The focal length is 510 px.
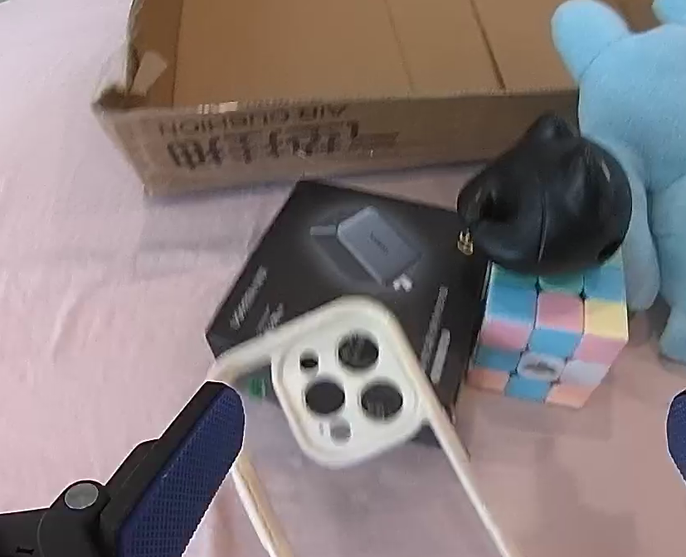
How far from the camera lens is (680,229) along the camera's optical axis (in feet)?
0.69

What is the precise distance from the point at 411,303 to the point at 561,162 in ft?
0.28

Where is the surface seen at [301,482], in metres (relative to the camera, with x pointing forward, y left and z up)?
(0.209, 0.021, -0.088)

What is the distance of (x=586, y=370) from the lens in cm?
19.7

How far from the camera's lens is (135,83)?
0.26m

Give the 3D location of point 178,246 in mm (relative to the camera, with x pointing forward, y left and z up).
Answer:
(295, 99, 17)

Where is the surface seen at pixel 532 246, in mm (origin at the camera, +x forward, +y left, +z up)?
(173, -67, 11)

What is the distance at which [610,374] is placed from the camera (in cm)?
23.3

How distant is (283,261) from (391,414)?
0.08 m

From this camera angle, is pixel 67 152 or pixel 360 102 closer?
pixel 360 102

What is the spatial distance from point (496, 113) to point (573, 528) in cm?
22.7

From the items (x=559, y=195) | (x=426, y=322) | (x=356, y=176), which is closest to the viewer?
(x=559, y=195)

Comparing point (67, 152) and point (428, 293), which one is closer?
point (428, 293)

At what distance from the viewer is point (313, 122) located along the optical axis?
0.861ft

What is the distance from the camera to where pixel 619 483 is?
0.644ft

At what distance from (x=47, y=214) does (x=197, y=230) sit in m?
0.12

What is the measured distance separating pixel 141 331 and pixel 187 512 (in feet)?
0.62

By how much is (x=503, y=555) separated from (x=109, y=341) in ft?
0.71

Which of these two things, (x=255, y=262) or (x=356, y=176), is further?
(x=356, y=176)

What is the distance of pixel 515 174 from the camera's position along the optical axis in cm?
17.8

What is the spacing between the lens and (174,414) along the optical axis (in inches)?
9.08

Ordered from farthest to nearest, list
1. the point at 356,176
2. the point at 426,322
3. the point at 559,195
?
the point at 356,176
the point at 426,322
the point at 559,195

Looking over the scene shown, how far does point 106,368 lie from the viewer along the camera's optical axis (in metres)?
0.25
